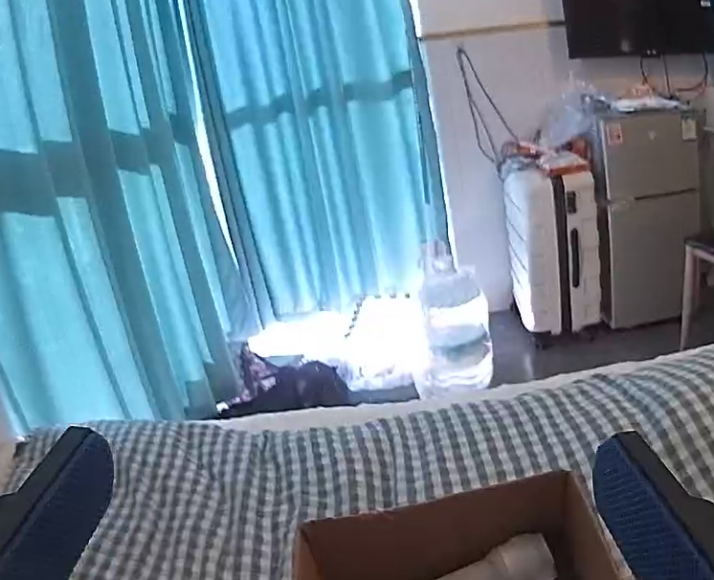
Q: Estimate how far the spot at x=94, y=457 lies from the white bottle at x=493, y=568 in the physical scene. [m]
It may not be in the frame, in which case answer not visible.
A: About 0.4 metres
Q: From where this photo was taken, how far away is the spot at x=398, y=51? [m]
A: About 2.2 metres
